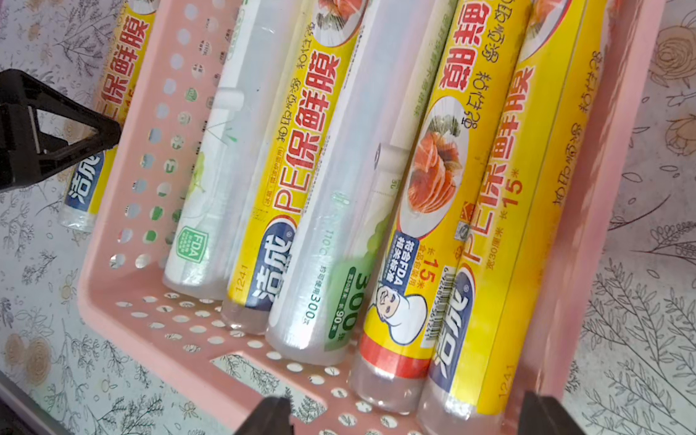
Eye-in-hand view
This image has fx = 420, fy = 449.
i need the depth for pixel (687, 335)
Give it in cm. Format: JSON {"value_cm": 17.8}
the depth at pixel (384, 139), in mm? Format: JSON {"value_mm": 222}
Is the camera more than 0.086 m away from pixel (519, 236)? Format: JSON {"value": true}
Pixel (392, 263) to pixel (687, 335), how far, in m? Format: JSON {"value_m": 0.143}
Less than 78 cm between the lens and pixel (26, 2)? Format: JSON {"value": true}
